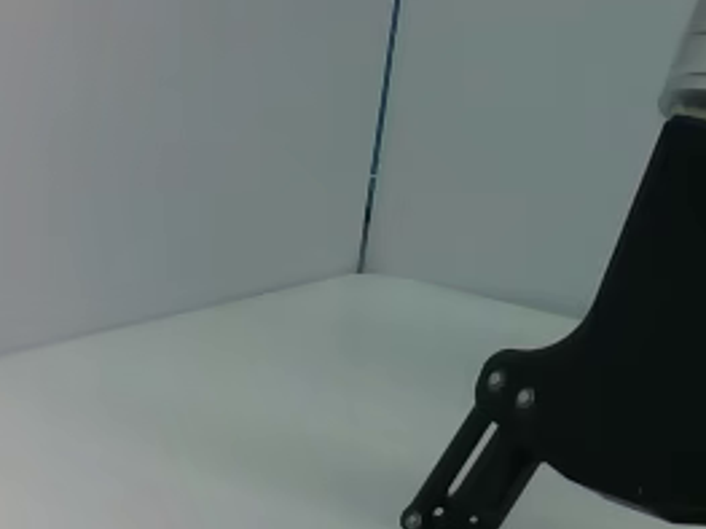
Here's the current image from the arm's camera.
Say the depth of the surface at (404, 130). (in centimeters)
Somewhere near 97.4 cm.
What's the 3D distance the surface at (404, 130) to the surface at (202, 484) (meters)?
roughly 0.432 m
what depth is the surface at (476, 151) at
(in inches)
37.8 in from the camera.
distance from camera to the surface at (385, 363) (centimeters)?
78.0 cm, roughly.
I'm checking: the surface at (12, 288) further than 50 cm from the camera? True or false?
true
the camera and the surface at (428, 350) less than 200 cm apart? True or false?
true
